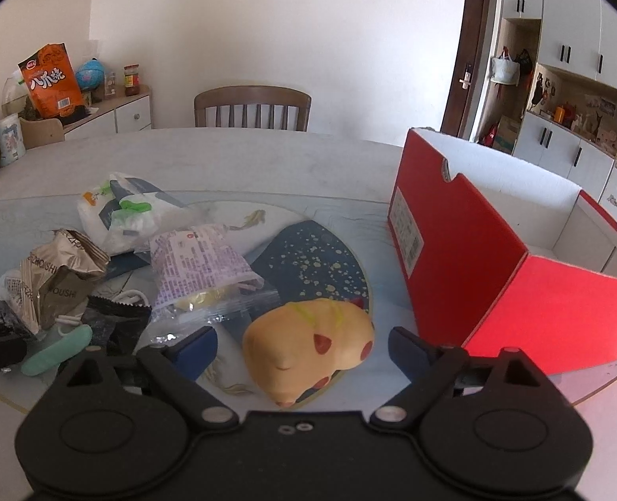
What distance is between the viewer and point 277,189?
352 mm

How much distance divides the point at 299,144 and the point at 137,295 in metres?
0.403

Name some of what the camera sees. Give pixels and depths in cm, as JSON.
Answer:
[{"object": "yellow toy", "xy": [311, 346], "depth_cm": 10.9}]

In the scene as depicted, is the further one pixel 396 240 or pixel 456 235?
pixel 396 240

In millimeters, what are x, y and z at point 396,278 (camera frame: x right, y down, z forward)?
(75, 24, 245)

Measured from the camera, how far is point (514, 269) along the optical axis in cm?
10.3

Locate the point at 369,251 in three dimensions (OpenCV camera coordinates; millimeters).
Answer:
(57, 1, 272)

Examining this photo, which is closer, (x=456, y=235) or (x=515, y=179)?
(x=456, y=235)

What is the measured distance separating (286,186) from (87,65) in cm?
118.9

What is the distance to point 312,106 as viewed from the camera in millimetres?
1113

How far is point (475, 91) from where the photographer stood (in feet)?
7.546

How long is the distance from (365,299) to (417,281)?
0.140 feet

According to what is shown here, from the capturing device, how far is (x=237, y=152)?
17.69 inches

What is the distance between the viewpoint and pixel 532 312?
114 millimetres

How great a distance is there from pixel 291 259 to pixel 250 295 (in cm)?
8.3

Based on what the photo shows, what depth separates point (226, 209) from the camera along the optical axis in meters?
0.305

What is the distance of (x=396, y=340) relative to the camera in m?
0.116
